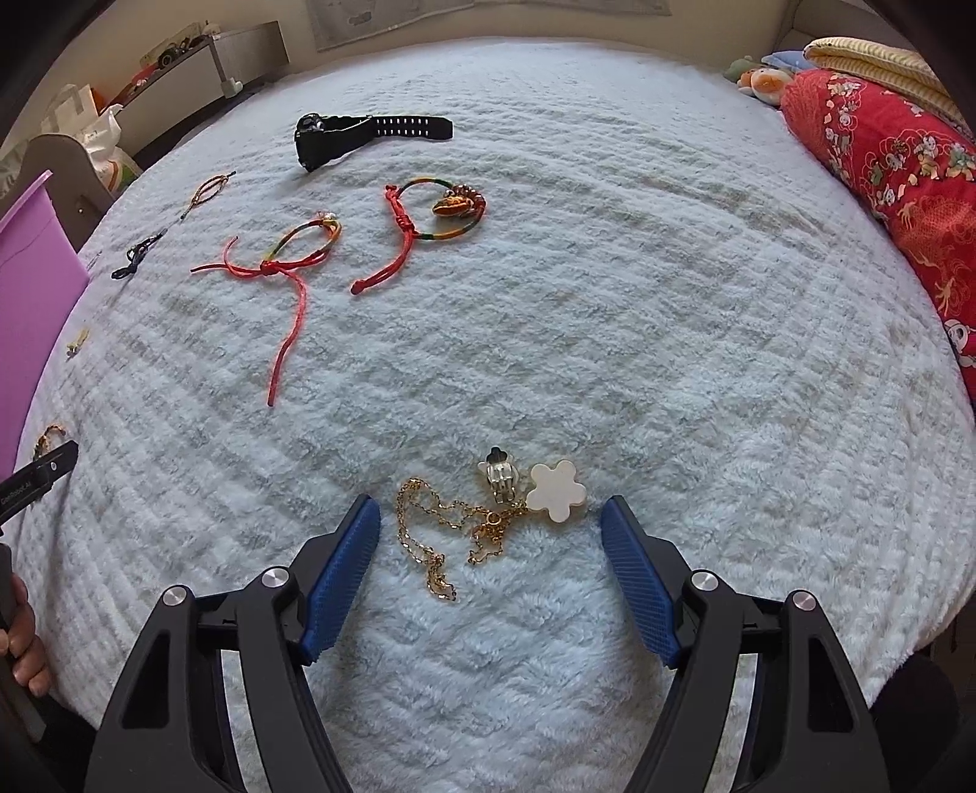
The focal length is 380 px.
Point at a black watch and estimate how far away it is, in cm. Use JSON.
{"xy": [323, 138], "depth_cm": 21.2}
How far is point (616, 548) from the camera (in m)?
0.096
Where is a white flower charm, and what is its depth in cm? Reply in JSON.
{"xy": [557, 491], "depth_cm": 11.2}
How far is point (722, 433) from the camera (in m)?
0.117
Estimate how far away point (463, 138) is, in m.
0.235
